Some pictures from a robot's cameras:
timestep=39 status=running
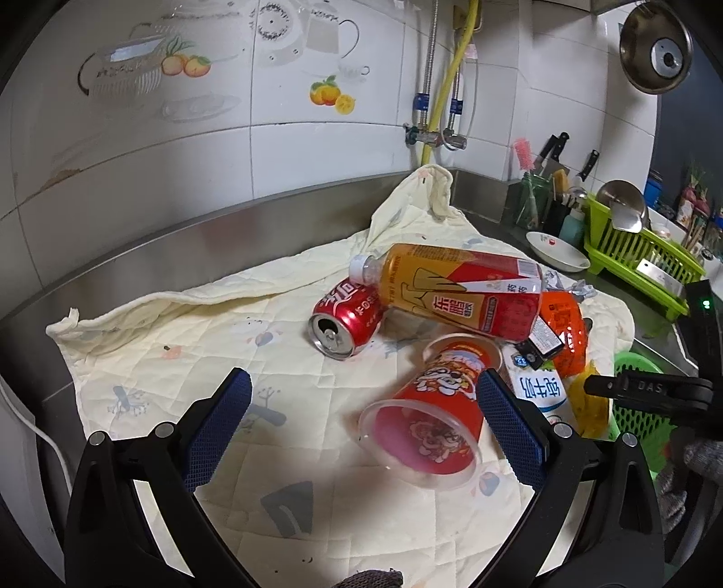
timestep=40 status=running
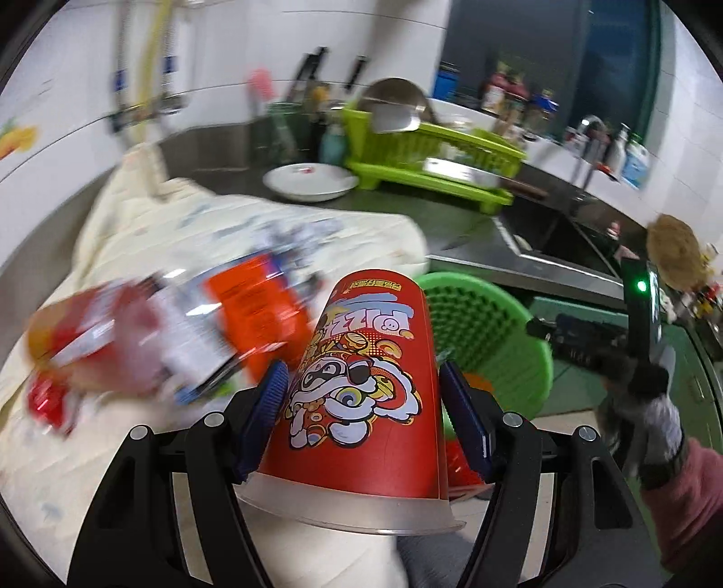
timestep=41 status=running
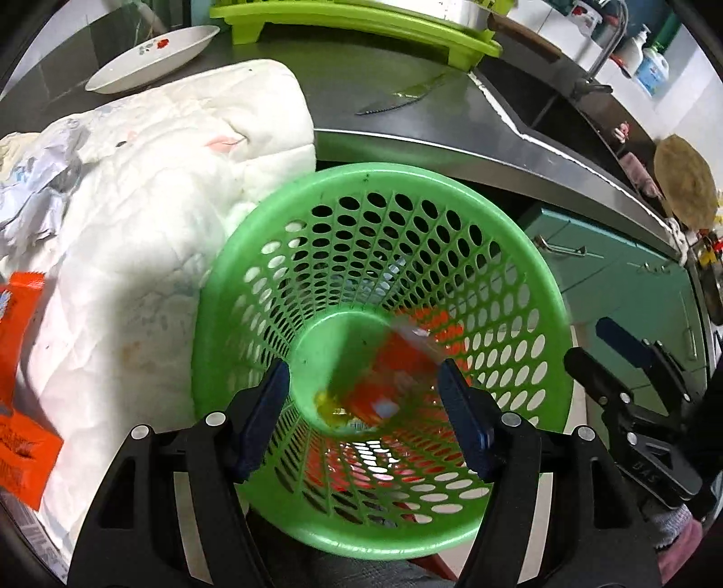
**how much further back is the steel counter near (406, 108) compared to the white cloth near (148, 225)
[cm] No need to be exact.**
10

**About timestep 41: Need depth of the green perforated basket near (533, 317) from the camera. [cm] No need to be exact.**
22

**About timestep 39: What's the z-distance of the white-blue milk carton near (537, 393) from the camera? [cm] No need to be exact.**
20

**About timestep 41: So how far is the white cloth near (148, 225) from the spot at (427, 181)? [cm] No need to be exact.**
19

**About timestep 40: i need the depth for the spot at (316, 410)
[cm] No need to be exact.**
9

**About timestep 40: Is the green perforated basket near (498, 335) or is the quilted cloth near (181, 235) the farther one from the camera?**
green perforated basket

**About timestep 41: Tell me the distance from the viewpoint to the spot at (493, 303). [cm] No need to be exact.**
25

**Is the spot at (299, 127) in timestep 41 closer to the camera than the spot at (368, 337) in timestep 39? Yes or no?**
Yes.

